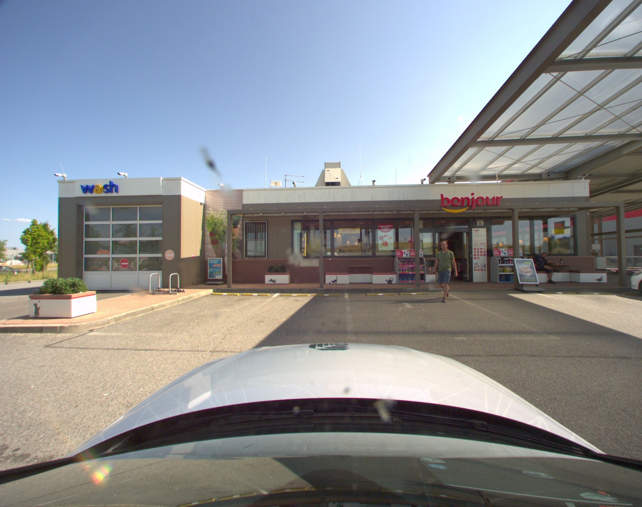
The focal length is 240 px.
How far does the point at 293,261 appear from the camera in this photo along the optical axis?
1099 cm

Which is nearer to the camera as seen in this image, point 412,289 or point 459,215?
point 412,289

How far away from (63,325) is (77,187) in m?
8.14

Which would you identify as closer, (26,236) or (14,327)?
(14,327)

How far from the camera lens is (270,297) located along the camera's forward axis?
27.1 feet

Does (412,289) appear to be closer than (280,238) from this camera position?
Yes

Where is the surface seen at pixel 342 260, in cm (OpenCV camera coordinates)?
(79, 39, 1091)

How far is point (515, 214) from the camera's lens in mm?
10558

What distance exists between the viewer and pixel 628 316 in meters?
5.27

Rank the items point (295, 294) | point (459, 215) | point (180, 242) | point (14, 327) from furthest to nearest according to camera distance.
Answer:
point (459, 215) > point (180, 242) > point (295, 294) > point (14, 327)

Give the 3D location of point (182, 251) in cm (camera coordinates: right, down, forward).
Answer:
(-572, -4, 964)

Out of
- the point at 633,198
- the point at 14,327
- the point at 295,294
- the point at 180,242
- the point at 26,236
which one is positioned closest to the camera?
the point at 14,327

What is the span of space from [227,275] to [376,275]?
679 cm

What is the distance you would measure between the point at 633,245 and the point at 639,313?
30810mm

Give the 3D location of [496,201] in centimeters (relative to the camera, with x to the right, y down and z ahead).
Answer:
(758, -220, 1063)

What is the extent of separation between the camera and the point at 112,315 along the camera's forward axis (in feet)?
17.4

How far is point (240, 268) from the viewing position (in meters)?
11.2

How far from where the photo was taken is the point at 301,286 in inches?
375

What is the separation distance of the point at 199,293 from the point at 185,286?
6.56 feet

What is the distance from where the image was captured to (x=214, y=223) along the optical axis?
11.3 metres

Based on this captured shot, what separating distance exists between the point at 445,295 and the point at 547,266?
20.9ft

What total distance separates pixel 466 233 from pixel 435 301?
5840 mm

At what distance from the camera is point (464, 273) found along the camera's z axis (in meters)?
10.8
